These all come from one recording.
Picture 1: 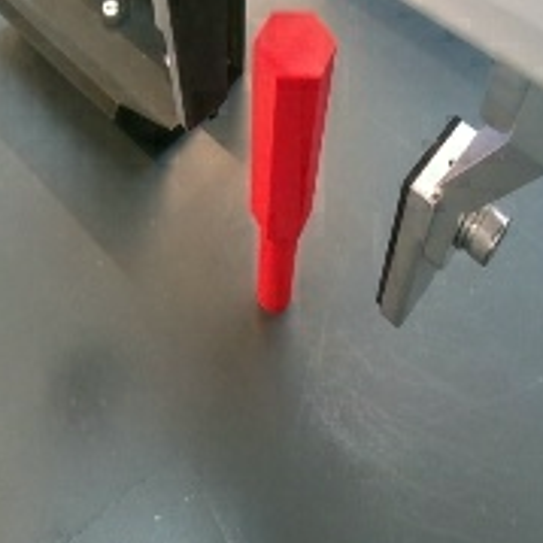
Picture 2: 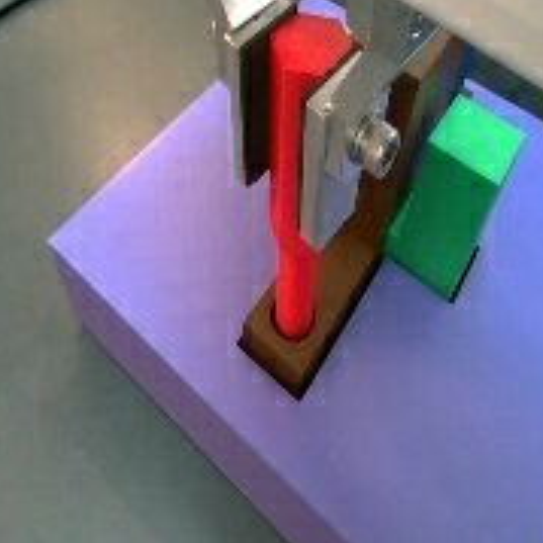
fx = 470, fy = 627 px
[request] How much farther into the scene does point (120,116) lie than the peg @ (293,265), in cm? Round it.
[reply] roughly 17 centimeters
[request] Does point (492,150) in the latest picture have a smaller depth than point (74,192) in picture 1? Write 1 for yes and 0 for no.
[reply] 1
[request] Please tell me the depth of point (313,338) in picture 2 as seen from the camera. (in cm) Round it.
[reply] roughly 20 centimeters
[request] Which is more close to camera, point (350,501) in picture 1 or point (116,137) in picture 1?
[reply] point (350,501) in picture 1
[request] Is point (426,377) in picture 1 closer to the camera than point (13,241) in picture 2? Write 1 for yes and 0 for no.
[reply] 1
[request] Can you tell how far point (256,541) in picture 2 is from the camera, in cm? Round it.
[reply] roughly 22 centimeters
